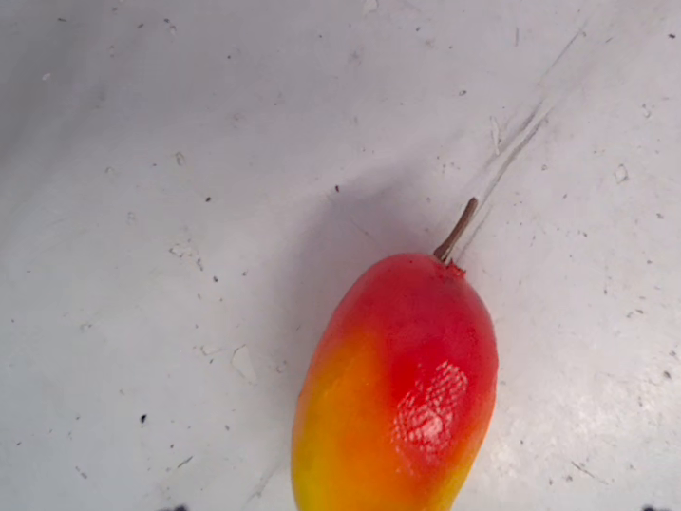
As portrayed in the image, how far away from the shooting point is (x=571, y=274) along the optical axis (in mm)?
183

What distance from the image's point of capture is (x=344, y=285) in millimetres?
195

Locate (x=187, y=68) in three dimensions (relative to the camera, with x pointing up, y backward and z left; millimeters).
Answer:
(50, -186, 42)

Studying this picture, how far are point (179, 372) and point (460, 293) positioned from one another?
3.83 inches

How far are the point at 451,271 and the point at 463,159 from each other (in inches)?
1.42

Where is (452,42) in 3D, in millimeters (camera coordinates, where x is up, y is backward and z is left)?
(56, -172, -32)

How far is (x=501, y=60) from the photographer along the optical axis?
0.562 feet

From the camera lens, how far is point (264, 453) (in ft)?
0.696

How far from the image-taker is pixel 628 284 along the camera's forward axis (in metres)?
0.181

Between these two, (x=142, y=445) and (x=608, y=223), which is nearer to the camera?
(x=608, y=223)

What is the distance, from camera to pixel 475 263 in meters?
0.187

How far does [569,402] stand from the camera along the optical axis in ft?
0.631

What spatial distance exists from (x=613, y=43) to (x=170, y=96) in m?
0.126

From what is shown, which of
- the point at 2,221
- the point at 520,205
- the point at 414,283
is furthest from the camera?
the point at 2,221

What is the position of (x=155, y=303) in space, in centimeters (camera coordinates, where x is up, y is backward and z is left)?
(-1.2, -20.6, 5.4)

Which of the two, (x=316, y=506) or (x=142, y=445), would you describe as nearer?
(x=316, y=506)

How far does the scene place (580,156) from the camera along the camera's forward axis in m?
0.174

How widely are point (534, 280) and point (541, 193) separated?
0.024m

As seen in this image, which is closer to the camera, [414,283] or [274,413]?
[414,283]

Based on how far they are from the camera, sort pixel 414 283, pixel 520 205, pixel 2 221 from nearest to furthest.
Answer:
1. pixel 414 283
2. pixel 520 205
3. pixel 2 221

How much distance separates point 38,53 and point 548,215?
15.3 centimetres

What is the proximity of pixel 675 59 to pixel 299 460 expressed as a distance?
0.141 m

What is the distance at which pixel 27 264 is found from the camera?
0.209 meters
